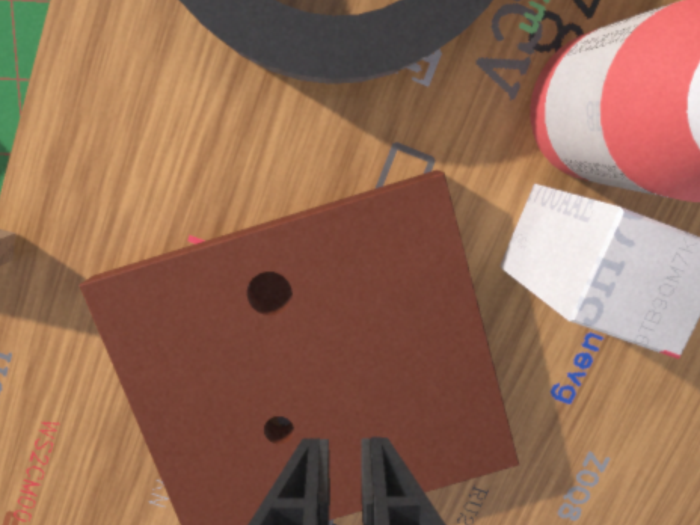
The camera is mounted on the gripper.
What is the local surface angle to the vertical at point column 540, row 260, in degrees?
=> 0
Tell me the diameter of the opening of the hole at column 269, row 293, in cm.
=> 1.4
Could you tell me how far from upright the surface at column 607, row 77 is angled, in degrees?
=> 1
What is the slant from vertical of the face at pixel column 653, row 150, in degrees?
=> 28
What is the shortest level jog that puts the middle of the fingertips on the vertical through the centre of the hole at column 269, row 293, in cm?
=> 3.5
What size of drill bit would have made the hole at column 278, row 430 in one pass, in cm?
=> 1.0
